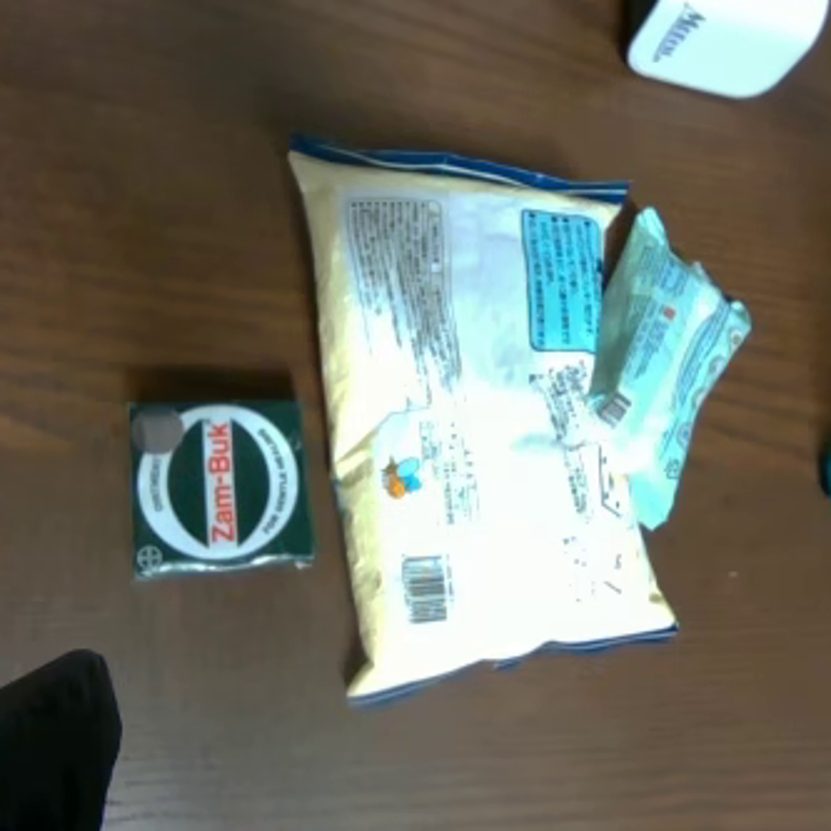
Input: Tell me the sideways distance I'd have to cover to line up with the small green square Zam-Buk tin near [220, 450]. Give it in cm. A rough figure will do.
Output: 10 centimetres left, roughly.
Input: If the gripper moves 34 centimetres in the direction it points, is it still short of the small green square Zam-Buk tin, or not? True or false?
Output: False
